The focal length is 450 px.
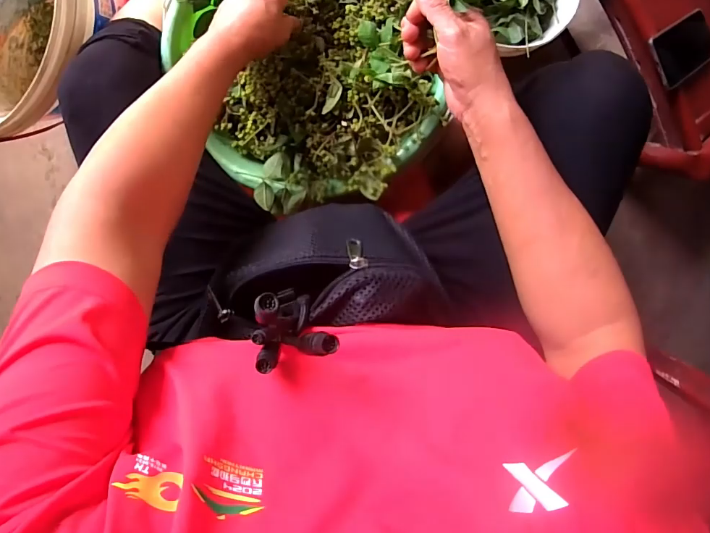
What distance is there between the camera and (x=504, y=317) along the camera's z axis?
1.281ft

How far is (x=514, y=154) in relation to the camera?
1.089ft

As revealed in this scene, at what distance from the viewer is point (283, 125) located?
0.499m

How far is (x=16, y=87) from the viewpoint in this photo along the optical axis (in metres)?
0.583

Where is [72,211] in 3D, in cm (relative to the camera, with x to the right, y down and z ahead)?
(-16.9, -3.0, 22.6)

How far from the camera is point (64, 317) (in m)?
0.183

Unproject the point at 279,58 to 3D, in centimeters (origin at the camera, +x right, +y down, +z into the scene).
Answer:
(-8.2, -23.6, 46.0)

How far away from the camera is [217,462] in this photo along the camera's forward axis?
178 millimetres

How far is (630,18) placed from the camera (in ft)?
1.538

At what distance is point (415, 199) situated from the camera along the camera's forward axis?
2.152 ft

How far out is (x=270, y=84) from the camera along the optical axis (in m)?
0.462

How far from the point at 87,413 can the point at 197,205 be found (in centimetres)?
31.8

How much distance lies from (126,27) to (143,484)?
469 millimetres

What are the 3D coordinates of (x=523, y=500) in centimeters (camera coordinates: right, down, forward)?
(8.6, 11.6, 18.7)
